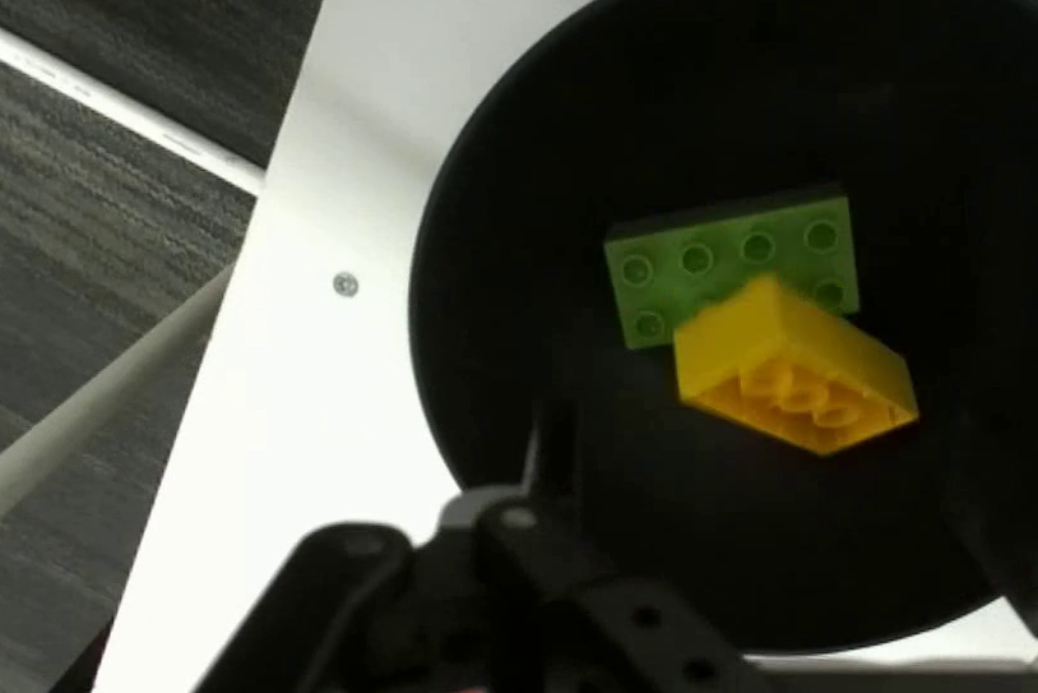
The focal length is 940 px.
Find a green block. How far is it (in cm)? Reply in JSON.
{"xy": [714, 269], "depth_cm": 24.8}
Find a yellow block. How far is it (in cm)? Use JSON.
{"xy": [797, 366], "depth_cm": 23.2}
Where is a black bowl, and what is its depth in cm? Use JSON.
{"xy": [963, 144], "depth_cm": 23.1}
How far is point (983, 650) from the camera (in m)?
0.327
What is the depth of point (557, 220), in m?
0.250
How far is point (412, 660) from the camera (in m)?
0.113
